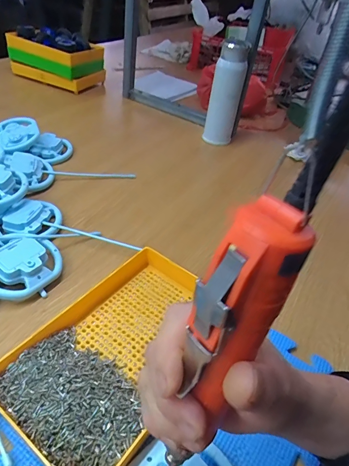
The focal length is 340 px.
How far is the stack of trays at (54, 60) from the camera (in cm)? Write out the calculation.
Edges: (8, 56), (105, 71)
True size ~ 29.1 cm
Size in the image = sqrt((105 - 8)**2 + (71 - 56)**2) = 98 px
Depth = focal length * true size / size in the image = 340 * 29.1 / 98 = 101.0 cm
